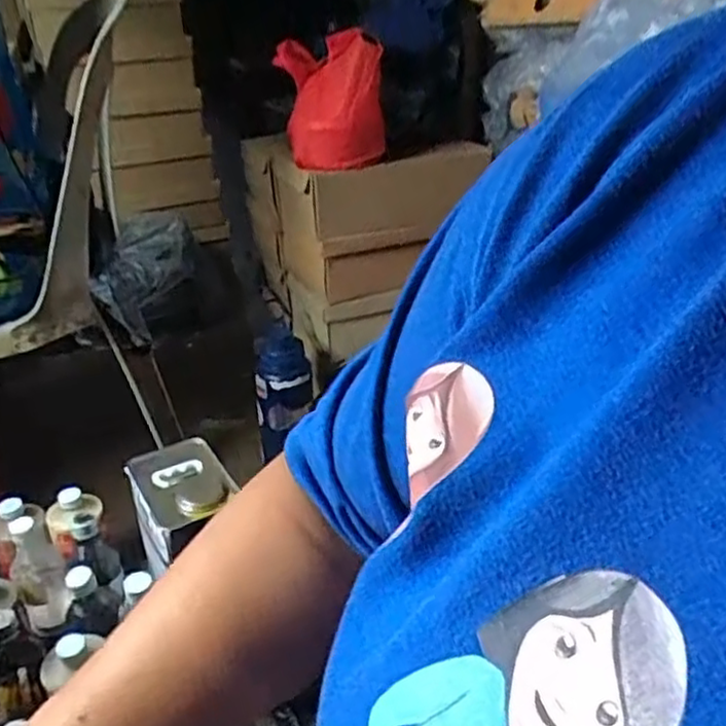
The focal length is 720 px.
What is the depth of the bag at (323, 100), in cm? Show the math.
Opposite edges: (337, 31), (337, 171)
Actual size ≈ 20.8 cm
Size in pixels = 171 - 31 = 140 px
Depth = focal length · actual size / size in pixels = 720 · 20.8 / 140 = 107.0 cm
